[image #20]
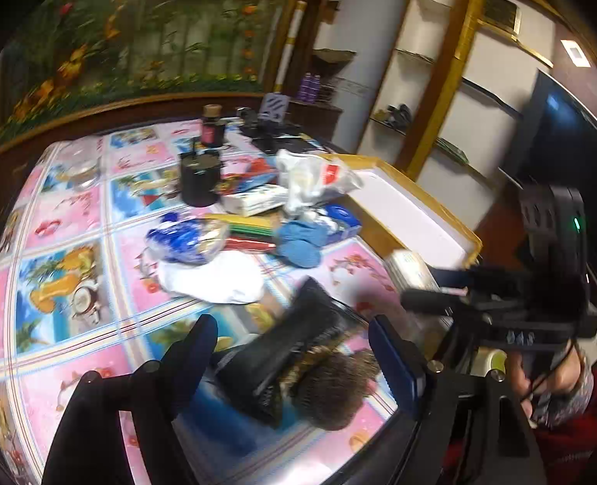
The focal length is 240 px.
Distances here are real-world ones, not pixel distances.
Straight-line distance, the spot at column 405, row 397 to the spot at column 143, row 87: 59 inches.
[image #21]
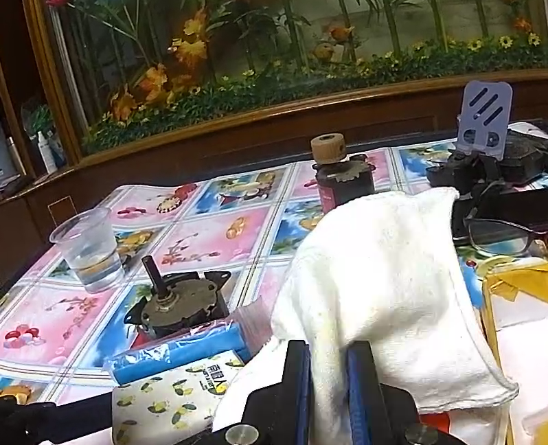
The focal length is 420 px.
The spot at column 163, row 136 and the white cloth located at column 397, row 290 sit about 54 inches from each other.
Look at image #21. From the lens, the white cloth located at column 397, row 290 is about 5 inches away.
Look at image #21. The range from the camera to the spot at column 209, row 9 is 50 inches.
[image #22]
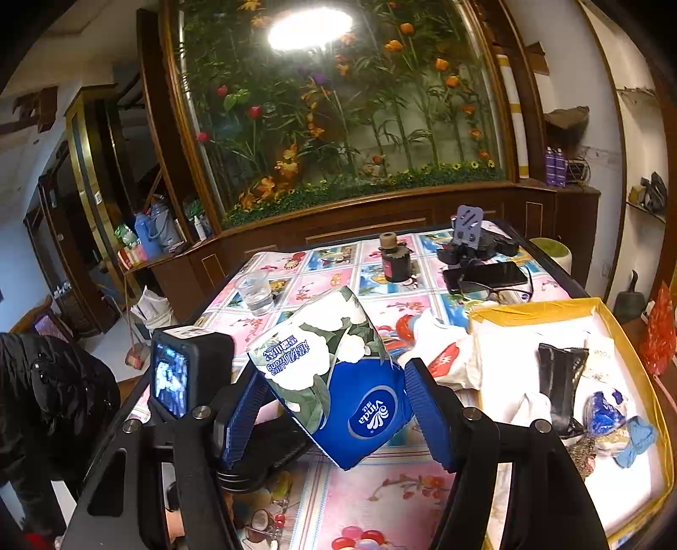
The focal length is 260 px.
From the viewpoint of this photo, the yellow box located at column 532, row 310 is 11 inches away.
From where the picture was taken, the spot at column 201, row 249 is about 59 inches away.
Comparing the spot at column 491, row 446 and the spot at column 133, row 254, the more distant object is the spot at column 133, row 254.
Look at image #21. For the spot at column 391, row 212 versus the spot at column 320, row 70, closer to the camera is the spot at column 391, row 212.
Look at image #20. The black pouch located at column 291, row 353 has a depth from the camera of 6 inches.
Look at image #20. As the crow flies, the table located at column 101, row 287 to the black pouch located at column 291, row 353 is 8 inches.
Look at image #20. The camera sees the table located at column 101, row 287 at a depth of 7 inches.
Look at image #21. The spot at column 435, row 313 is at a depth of 5 inches.
